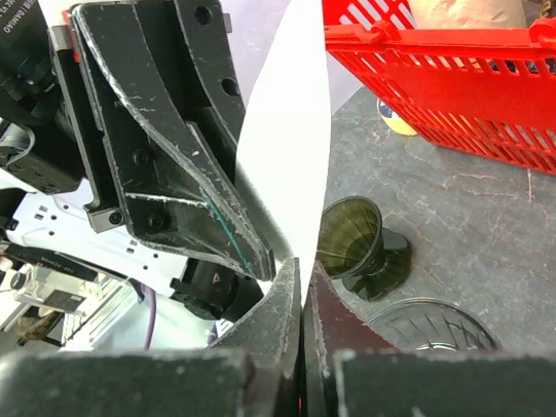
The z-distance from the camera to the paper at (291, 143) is 13.6 cm.
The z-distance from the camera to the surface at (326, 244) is 54.2 cm.
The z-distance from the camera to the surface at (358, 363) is 3.3 cm.
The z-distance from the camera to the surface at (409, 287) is 50.0 cm.
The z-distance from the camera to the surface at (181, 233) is 19.8 cm.
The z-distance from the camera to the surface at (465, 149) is 52.2 cm.
